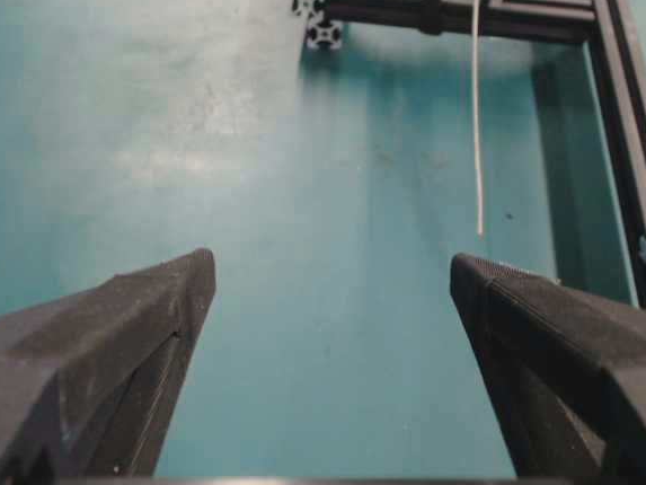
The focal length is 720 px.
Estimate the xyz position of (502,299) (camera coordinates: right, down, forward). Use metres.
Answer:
(0.032, 0.010, 0.129)

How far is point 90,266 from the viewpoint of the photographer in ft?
1.046

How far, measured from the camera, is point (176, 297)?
140 millimetres

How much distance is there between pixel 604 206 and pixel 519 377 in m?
0.243

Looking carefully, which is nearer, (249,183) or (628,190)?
(628,190)

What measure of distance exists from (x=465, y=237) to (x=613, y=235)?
0.236ft

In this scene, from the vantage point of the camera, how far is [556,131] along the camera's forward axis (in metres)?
0.384

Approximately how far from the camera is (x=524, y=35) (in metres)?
0.403

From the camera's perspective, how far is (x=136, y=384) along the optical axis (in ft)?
0.428

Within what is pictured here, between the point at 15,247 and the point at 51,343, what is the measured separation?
0.794ft

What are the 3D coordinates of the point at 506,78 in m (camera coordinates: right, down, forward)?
(0.104, -0.093, 0.407)

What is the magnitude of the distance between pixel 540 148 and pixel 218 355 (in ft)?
0.658

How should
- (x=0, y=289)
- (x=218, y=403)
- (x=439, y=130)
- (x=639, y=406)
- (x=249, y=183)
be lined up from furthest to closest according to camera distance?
(x=439, y=130) → (x=249, y=183) → (x=0, y=289) → (x=218, y=403) → (x=639, y=406)

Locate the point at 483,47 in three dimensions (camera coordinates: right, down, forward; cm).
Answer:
(9.4, -11.5, 42.3)

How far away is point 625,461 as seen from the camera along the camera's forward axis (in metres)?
0.088

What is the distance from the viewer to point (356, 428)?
27.9cm

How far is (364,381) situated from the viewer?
29.1 centimetres

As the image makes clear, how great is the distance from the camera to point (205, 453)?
0.270 meters

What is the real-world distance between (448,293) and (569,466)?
19.6cm

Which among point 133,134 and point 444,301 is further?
point 133,134

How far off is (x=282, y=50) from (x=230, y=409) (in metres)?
0.222

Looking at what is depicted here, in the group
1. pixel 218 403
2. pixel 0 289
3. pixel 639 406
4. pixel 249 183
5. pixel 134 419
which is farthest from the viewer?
pixel 249 183

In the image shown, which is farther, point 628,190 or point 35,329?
point 628,190
